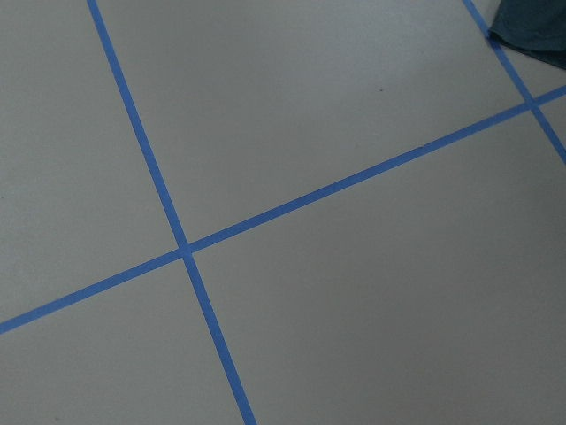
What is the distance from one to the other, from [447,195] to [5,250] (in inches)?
17.89

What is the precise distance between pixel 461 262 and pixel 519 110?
0.183m

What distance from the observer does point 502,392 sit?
0.383 m

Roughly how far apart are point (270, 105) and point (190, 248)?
0.574ft

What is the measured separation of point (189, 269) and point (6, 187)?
0.703 feet

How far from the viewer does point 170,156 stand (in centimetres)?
43.6

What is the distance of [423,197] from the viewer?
42.5 cm

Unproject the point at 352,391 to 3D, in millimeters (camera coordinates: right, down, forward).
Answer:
(64, 165, 384)

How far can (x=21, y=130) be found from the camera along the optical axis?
1.453 feet

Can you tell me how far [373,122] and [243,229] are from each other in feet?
0.593

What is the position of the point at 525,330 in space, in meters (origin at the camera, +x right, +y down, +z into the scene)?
(0.233, 0.111, 0.395)

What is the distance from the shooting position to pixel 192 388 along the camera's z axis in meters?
0.385

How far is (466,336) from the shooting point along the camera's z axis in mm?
394

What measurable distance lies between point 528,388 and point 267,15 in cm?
47.2

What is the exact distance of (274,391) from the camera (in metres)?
0.384

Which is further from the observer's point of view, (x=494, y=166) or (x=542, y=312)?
(x=494, y=166)

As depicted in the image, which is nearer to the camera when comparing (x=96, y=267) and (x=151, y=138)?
(x=96, y=267)

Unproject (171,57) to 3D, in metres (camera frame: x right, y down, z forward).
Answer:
(-0.126, -0.177, 0.461)

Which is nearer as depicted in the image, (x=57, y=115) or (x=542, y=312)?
(x=542, y=312)

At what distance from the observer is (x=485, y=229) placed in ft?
1.368

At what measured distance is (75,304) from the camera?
0.403 metres
